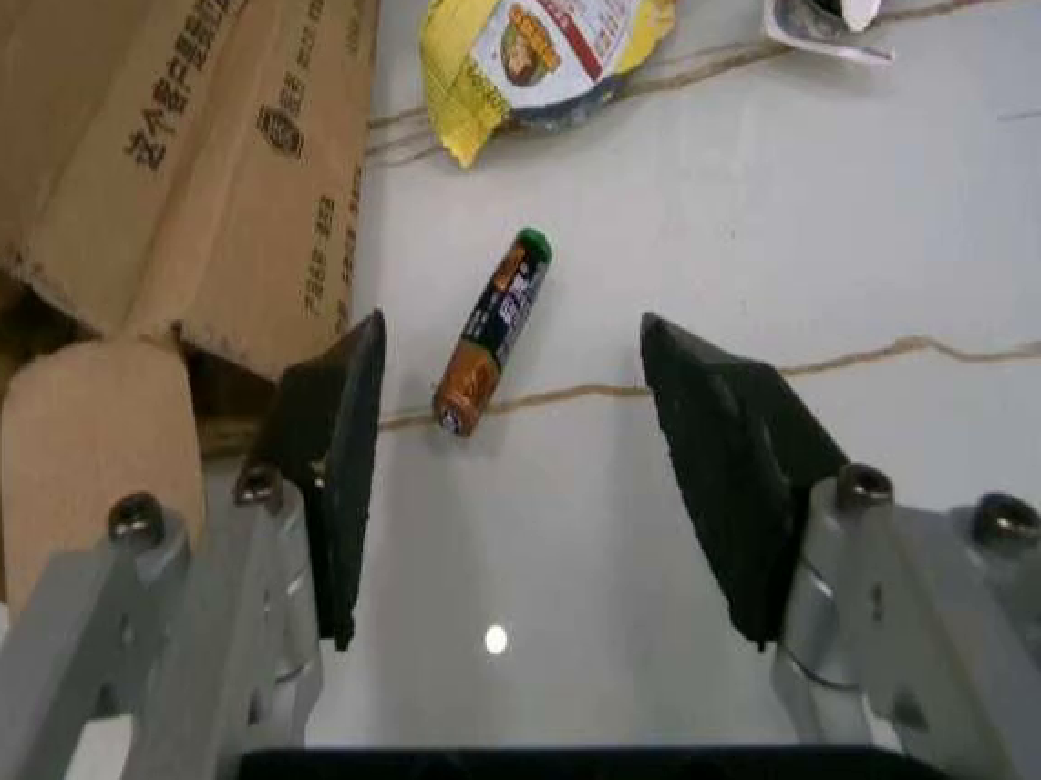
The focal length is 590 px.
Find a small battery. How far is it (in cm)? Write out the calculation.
Pixel: (491, 334)
Endpoints: (468, 319), (515, 340)
Span in the image = sqrt((515 - 468)^2 + (340 - 319)^2) = 51 px
True span: about 1.1 cm
Distance from the camera = focal length * true span / span in the image = 590 * 1.1 / 51 = 12.7 cm
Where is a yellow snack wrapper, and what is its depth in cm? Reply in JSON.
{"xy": [577, 2], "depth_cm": 16.6}
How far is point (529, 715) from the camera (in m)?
0.098
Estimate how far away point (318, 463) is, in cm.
8.6
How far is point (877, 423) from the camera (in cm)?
11.5
